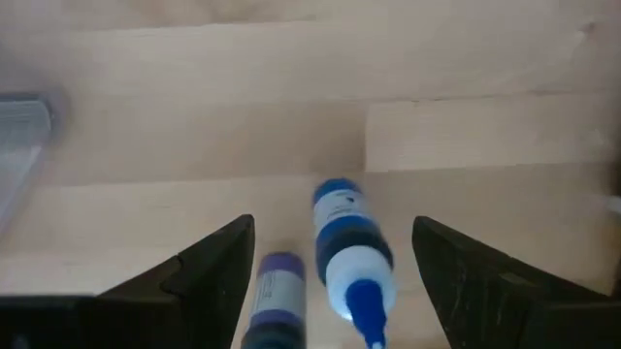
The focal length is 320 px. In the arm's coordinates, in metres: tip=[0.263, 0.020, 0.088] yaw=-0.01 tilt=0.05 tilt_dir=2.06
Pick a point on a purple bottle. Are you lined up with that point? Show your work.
Purple bottle: at (277, 298)
Going straight down, the gripper lands at: (330, 157)
Gap right in the image ≈ -0.030 m
Gap up in the image ≈ -0.068 m
Image right, in the arm's axes = (cos(yaw), sin(yaw)) = (cos(-0.01), sin(-0.01)) = (1.000, -0.010)
Image up, in the arm's axes = (-sin(yaw), cos(yaw)) = (0.010, 1.000)
Move = gap right · image right + gap up · image up = -0.030 · (1.000, -0.010) + (-0.068) · (0.010, 1.000) = (-0.031, -0.068) m
Goal = tip + move = (0.263, 0.020) + (-0.031, -0.068) = (0.232, -0.048) m
Distance to move = √((-0.031)² + (-0.068)²) = 0.075 m
Lined up (within 0.02 m)? 0.075 ≥ 0.02, so no
